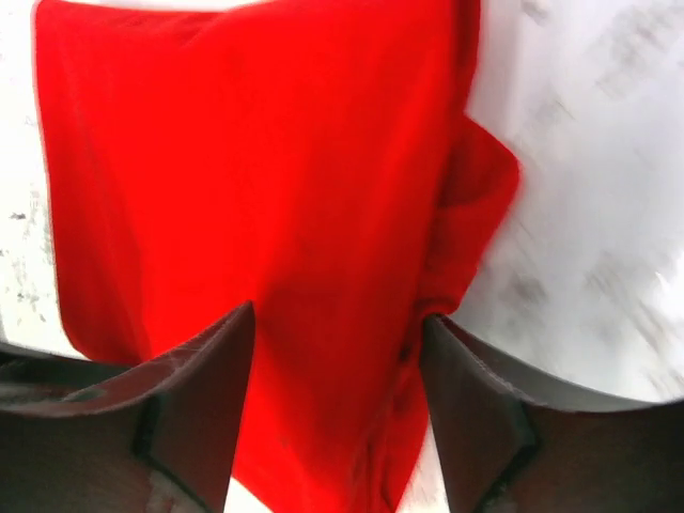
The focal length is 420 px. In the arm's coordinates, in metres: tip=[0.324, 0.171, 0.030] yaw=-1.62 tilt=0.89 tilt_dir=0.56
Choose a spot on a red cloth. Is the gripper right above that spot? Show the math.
Red cloth: at (279, 154)
Going straight down, the gripper lands at: (334, 315)
Offset right in the image ≈ -0.020 m
Offset up in the image ≈ 0.057 m
Image right, in the arm's axes = (cos(yaw), sin(yaw)) = (cos(-1.62), sin(-1.62)) = (-0.049, -0.999)
Image up, in the arm's axes = (-sin(yaw), cos(yaw)) = (0.999, -0.049)
Move = offset right × image right + offset up × image up = -0.020 × (-0.049, -0.999) + 0.057 × (0.999, -0.049) = (0.058, 0.017) m
Goal = tip + move = (0.324, 0.171) + (0.058, 0.017) = (0.382, 0.188) m
Distance to move = √(0.058² + 0.017²) = 0.060 m
Lined up (within 0.02 m)? 0.060 ≥ 0.02, so no
